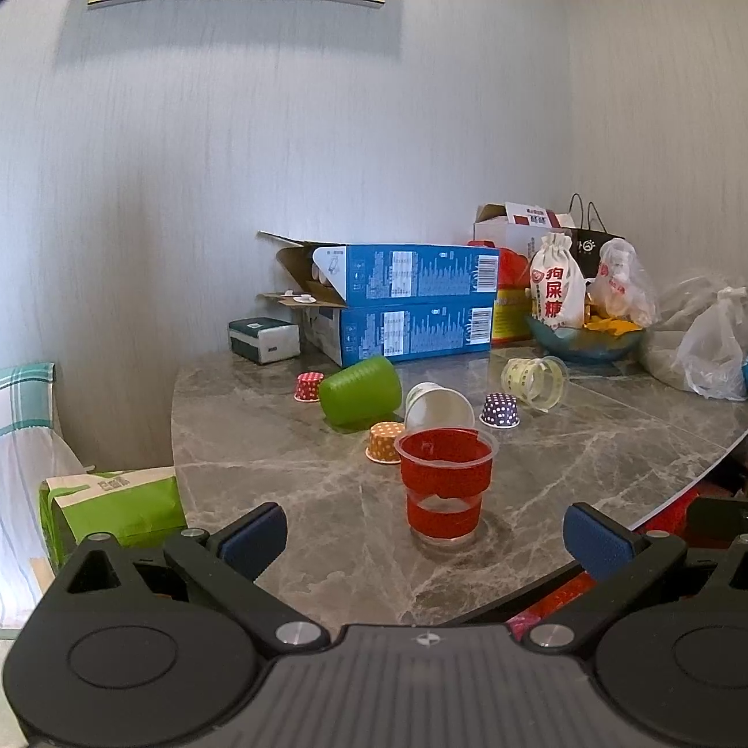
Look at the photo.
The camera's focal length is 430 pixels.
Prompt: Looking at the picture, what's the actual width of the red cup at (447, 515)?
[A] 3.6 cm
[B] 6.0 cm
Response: B

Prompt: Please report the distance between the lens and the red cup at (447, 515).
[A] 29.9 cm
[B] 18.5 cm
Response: A

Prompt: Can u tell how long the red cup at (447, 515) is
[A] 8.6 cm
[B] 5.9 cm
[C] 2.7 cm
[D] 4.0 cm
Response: A

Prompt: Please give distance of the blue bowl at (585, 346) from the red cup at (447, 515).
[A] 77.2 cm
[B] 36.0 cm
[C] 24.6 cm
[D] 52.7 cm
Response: D

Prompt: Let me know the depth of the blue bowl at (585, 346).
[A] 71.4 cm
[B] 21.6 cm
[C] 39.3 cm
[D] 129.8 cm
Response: A

